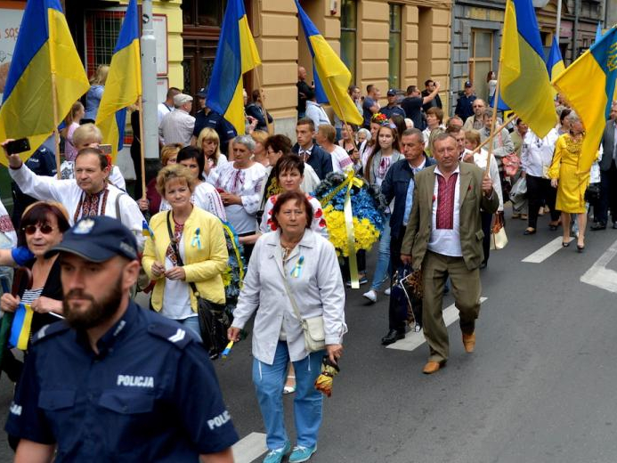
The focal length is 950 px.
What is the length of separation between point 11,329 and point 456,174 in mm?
3560

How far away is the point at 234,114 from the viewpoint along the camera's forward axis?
10.1m

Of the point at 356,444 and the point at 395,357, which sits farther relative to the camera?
the point at 395,357

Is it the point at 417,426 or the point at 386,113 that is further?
the point at 386,113

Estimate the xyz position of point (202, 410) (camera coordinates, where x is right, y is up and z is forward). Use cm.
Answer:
(-30, -51, 271)

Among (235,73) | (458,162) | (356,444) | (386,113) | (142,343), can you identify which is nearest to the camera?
(142,343)

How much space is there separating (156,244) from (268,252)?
98 centimetres

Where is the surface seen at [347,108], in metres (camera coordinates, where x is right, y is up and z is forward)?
(0.48, 1.50, 11.51)

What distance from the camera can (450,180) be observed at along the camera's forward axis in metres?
7.15

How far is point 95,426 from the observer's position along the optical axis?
2640mm

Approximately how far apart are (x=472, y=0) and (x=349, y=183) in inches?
912

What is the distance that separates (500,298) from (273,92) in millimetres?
10547

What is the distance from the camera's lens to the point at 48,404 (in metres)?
2.69

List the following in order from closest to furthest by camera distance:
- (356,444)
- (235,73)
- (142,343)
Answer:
(142,343), (356,444), (235,73)

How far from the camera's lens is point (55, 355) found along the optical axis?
8.90 ft

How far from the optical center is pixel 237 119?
10174 mm

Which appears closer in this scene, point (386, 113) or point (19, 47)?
point (19, 47)

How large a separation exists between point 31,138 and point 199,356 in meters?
5.18

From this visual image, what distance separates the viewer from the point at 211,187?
274 inches

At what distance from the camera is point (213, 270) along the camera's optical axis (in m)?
5.92

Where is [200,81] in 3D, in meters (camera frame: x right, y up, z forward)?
(-1.99, 2.78, 17.55)

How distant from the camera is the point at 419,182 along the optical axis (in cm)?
723

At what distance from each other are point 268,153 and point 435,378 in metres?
2.58
